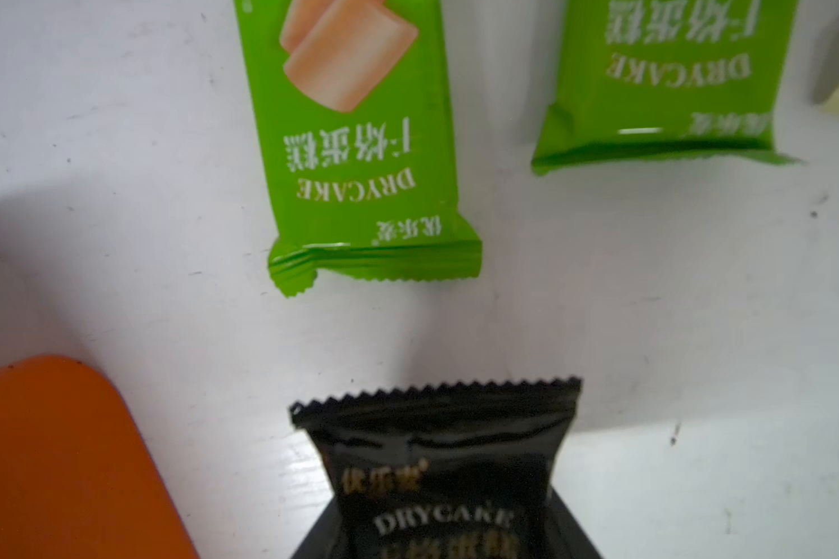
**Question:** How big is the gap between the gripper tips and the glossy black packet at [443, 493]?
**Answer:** 31 millimetres.

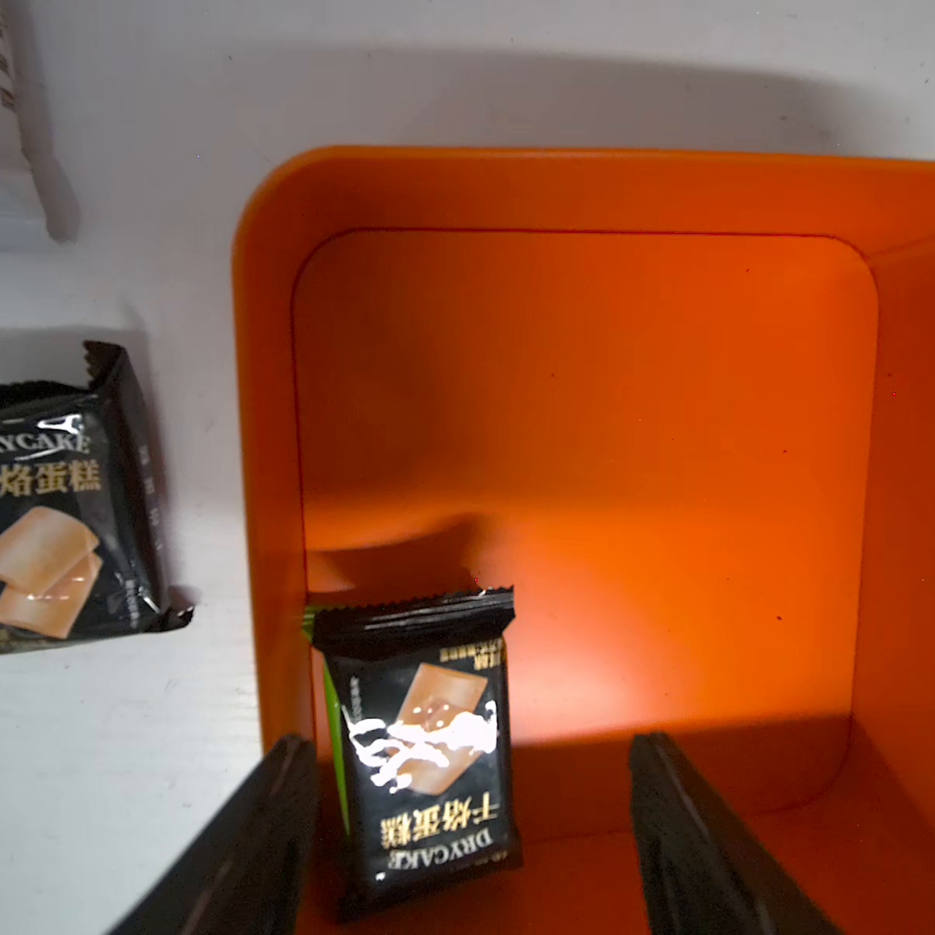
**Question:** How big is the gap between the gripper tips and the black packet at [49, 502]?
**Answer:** 120 millimetres.

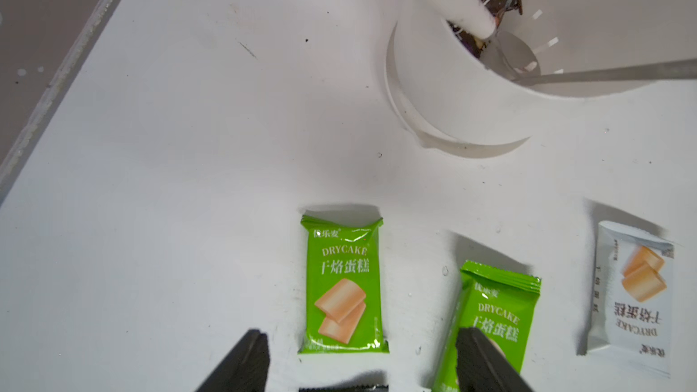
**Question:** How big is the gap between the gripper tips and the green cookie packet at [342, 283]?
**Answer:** 87 millimetres.

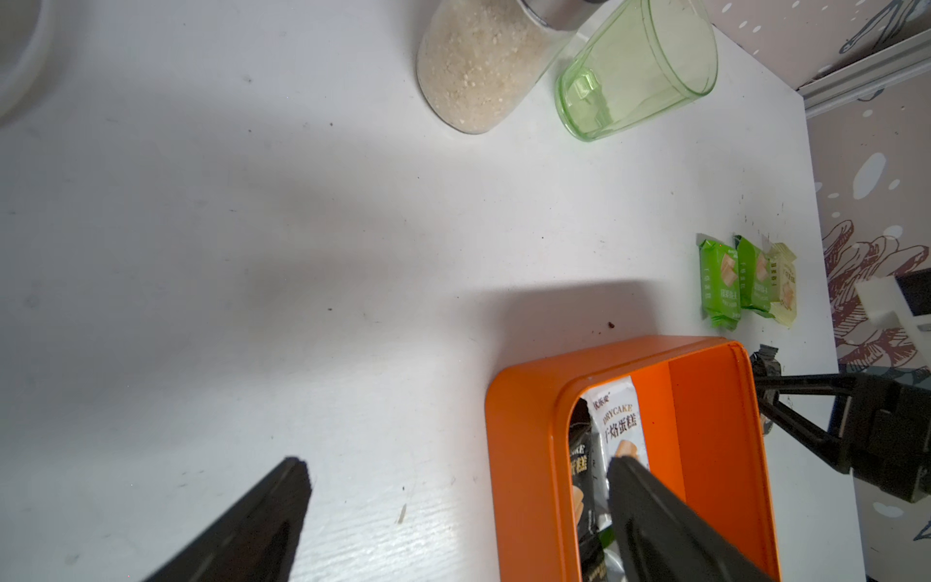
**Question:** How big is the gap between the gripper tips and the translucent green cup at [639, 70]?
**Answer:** 217 millimetres.

